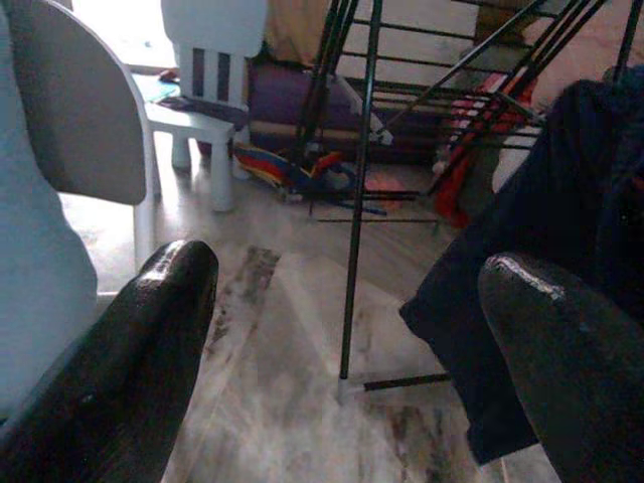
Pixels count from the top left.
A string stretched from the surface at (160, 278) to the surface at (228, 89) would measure 1.357 meters.
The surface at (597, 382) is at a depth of 0.062 meters.
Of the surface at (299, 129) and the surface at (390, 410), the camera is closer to the surface at (390, 410).
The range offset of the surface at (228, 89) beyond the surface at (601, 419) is 1.249 meters.
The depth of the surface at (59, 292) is 0.344 meters.
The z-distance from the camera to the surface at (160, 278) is 0.078 meters.
